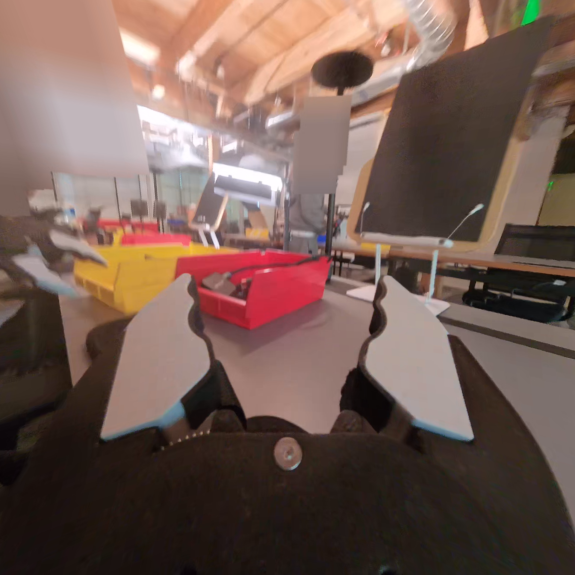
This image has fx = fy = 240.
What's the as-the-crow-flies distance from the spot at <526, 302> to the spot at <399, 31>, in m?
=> 3.65
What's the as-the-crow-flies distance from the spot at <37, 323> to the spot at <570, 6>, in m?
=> 5.13
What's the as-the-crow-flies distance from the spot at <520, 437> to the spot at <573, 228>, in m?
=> 2.62
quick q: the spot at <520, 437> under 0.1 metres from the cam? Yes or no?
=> Yes
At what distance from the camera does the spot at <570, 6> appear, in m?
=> 2.50
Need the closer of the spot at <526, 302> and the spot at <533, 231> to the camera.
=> spot at <526, 302>
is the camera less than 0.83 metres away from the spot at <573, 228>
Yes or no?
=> No
